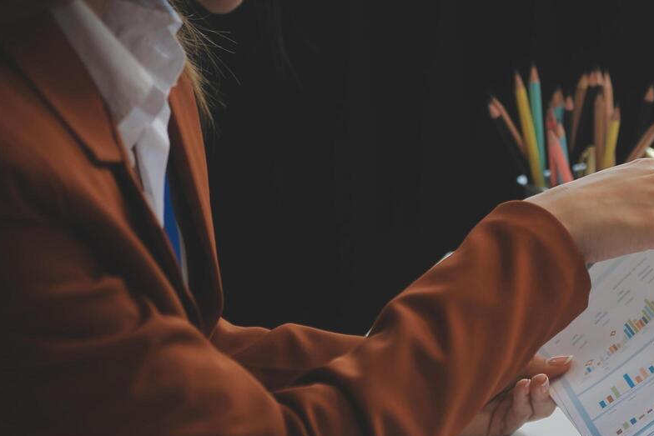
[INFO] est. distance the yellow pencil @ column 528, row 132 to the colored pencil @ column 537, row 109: 0.1 feet
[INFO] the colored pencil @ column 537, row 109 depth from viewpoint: 4.9 feet
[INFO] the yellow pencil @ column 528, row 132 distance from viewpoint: 4.9 feet
